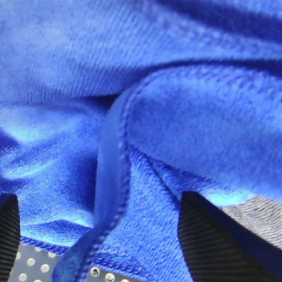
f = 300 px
Prompt: State the gripper-frame displacement from the fingertips to the stitched hem at 111,179. Give it in cm.
Response: Estimate: 0.5 cm right, 2.2 cm up and 1.1 cm back.

Prompt: What advance is still needed to bring the fingertips level with the grey basket at 124,279? Give it in cm.
Response: Approximately 4.9 cm.

Prompt: What's the left-right, up-down, front-back correction to get the jaws on the royal-blue plush towel at 87,93? Give it in cm.
Response: I'd say 0.3 cm left, 4.8 cm up and 0.3 cm forward.

Prompt: My fingers vs the grey basket at 124,279: how far apart, left to right? Give it in cm.
Response: Something like 1.8 cm right.

Prompt: In the gripper's own coordinates, how far up or down is the grey basket at 124,279 from its approach axis? Give it in cm.
Response: Should be 8.3 cm down.

